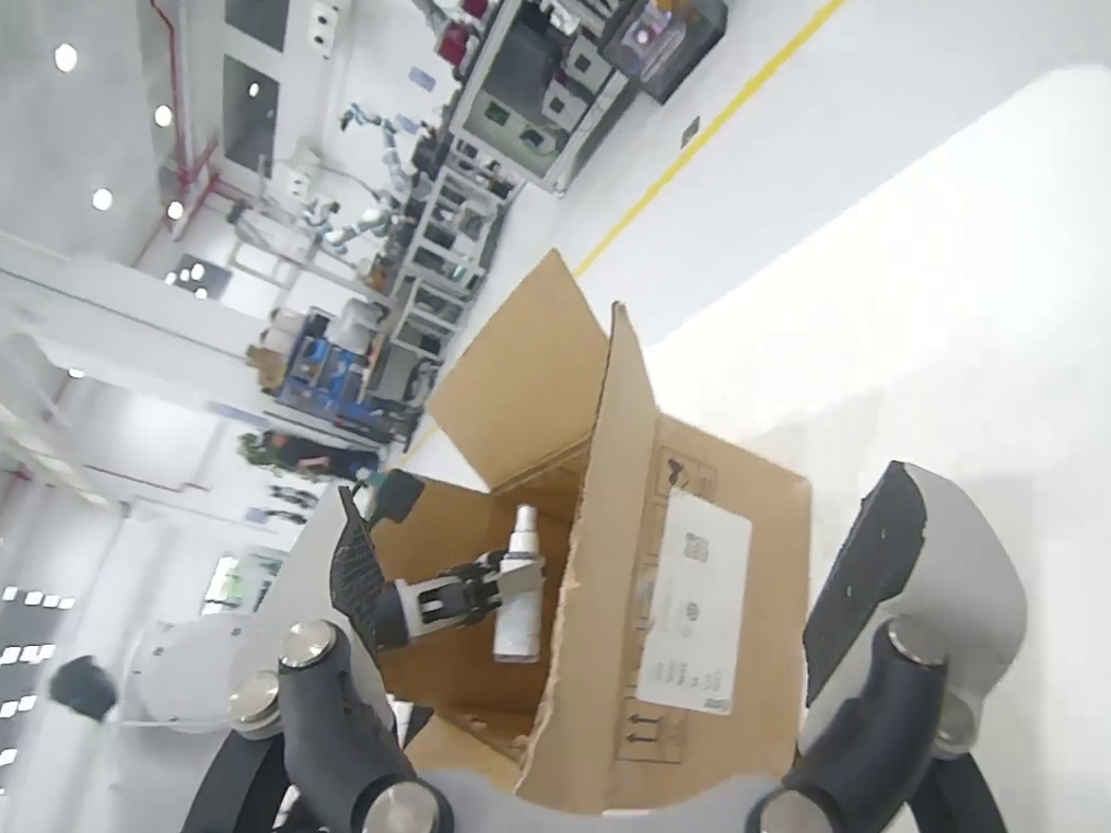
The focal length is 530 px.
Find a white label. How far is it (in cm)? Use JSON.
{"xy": [701, 579], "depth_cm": 31.0}
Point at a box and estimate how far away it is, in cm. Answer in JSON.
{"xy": [550, 411], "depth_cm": 43.6}
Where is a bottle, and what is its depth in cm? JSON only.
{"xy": [522, 616], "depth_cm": 45.1}
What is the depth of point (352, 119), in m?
5.394
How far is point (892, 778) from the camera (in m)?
0.063
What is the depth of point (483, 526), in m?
0.534
